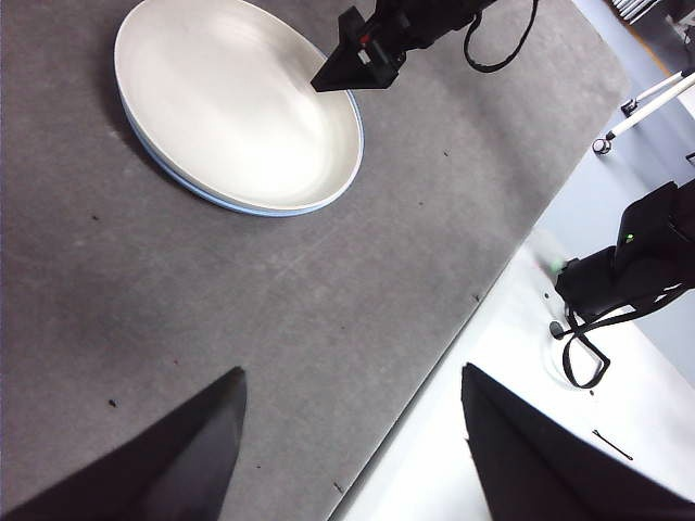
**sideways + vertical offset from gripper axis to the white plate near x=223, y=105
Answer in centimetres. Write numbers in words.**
left by eleven centimetres, then up by five centimetres

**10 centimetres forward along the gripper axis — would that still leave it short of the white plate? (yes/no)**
yes

